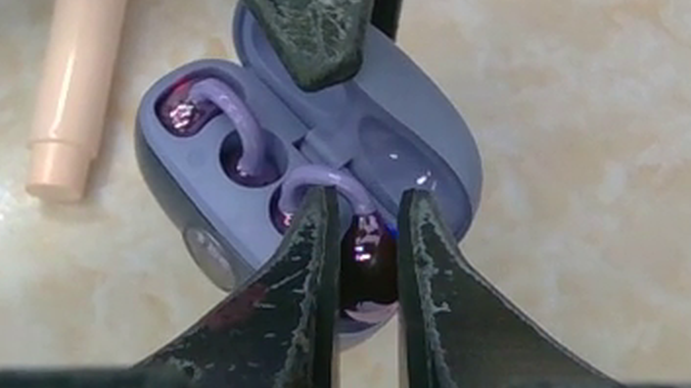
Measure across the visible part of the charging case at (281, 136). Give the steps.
Real size ~ 6.0 cm
Endpoints: (141, 167), (447, 100)
Apparent size = sqrt((447 - 141)**2 + (167 - 100)**2) = 313 px
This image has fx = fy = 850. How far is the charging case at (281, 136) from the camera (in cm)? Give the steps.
Distance = focal length * real size / apparent size = 850 * 6.0 / 313 = 16.3 cm
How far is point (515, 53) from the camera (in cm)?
47.2
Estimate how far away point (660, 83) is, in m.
0.479
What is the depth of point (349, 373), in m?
0.381
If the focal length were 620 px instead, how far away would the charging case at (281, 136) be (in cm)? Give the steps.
Distance = focal length * real size / apparent size = 620 * 6.0 / 313 = 11.9 cm
